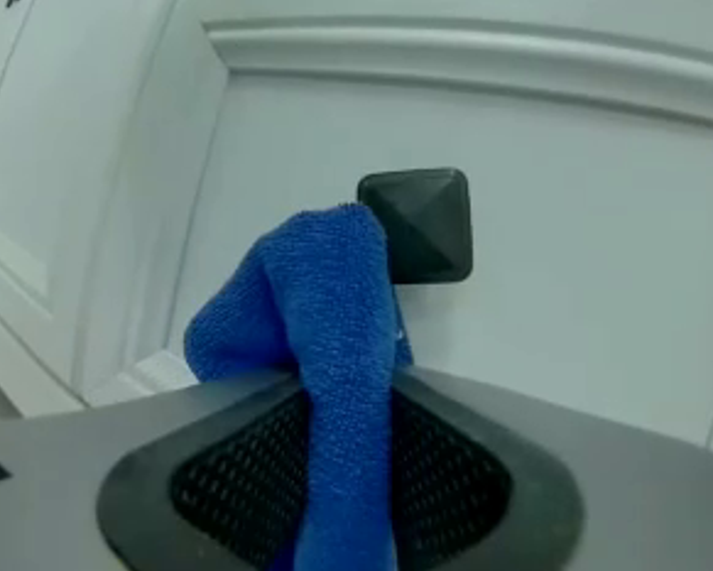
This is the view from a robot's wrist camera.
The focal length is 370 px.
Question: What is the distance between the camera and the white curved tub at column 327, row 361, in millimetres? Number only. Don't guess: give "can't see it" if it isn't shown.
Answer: can't see it

Question: At which pixel can you see the cloth, and how far away, in millimetres? Don't guess: give "can't see it" if it isn't shown.
Answer: column 317, row 361, 96 mm

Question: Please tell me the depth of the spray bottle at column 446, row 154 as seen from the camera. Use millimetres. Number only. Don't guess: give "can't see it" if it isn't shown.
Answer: can't see it

Question: Point to the small black square knob. Don't guess: give "can't see it" if it isn't shown.
Answer: column 420, row 224

Question: Which is nearest the camera out of pixel column 679, row 111 and pixel column 143, row 189?
Answer: pixel column 679, row 111

